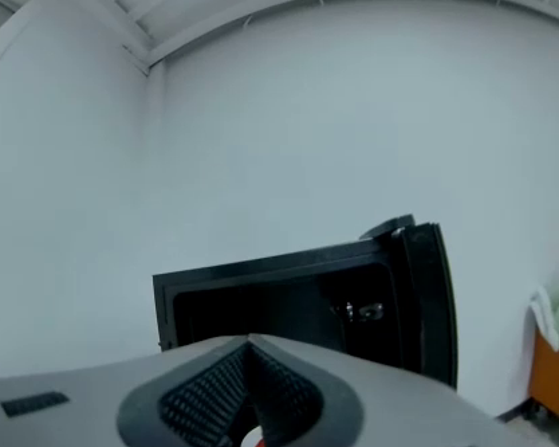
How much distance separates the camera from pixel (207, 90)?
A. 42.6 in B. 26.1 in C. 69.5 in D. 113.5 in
A
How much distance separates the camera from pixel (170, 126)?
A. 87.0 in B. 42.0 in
B
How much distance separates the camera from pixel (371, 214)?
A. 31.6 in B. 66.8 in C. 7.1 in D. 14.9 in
A
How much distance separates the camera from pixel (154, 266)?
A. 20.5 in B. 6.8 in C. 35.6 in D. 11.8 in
C
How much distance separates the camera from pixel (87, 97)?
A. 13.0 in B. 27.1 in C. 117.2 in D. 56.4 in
B
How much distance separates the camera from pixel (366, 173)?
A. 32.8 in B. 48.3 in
A
